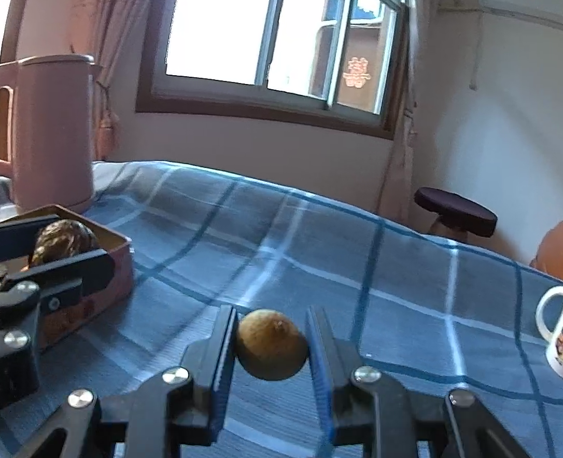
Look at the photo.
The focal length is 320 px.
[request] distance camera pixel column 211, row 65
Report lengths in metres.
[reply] Close to 1.279 m.
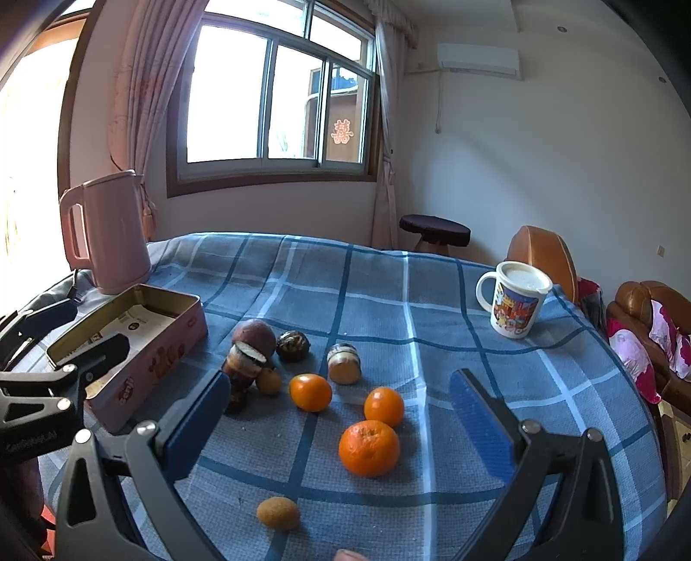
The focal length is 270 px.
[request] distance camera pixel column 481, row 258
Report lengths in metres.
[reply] Close to 2.277 m.
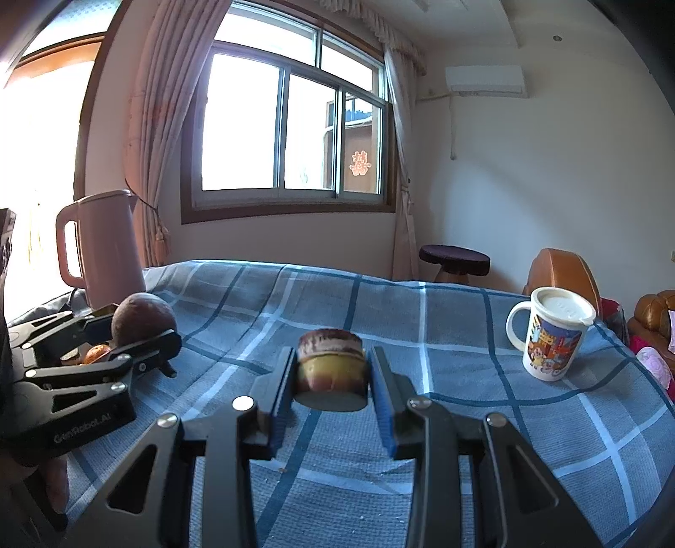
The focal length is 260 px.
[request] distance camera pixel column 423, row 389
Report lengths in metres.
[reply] Close to 0.236 m.
